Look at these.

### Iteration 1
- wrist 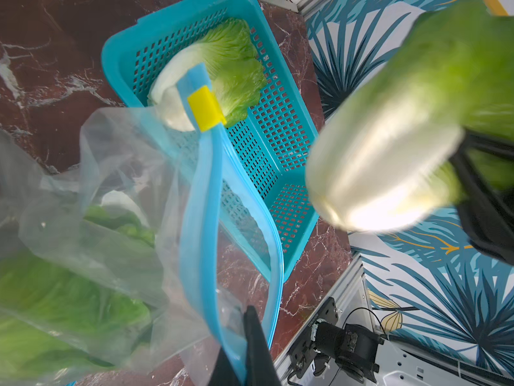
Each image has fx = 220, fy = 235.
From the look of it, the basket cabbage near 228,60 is 12 inches from the camera.

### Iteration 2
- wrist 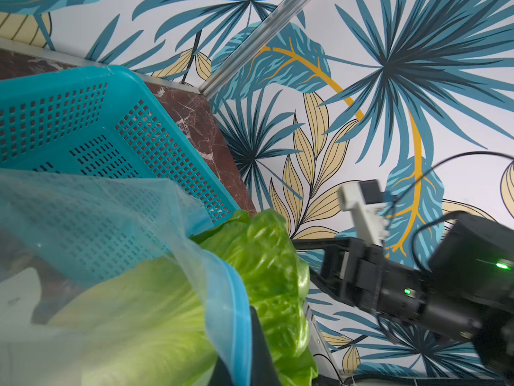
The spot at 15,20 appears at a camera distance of 12 inches.
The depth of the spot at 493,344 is 9 inches.

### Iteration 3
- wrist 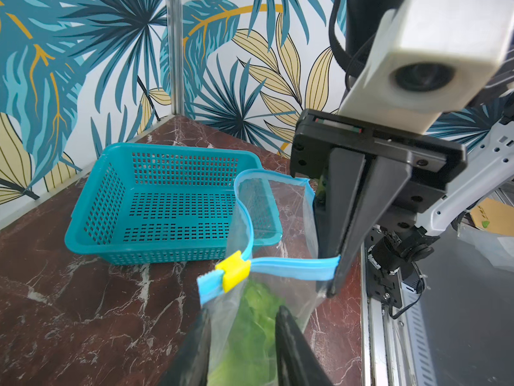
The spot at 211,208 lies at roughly 21 inches from the camera.
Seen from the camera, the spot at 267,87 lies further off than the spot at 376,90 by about 24 inches.
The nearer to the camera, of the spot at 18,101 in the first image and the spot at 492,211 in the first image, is the spot at 492,211 in the first image.
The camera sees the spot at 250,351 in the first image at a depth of 3 inches.
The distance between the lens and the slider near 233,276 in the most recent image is 4 inches.
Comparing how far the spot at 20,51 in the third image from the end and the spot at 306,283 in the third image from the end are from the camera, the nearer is the spot at 20,51 in the third image from the end.
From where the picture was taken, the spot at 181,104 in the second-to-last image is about 23 inches away.
